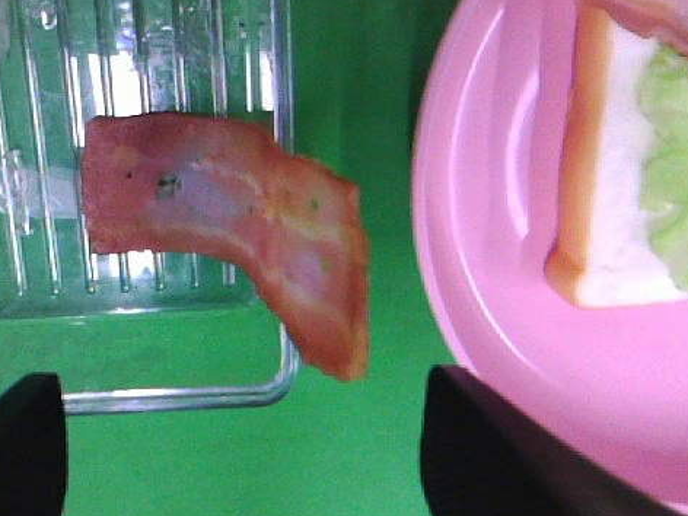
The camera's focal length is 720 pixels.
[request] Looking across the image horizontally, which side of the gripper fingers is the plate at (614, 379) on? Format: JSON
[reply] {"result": "right"}
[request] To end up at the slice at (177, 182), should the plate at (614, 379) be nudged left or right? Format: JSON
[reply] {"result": "left"}
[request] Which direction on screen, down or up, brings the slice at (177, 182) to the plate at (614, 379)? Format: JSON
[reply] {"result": "down"}
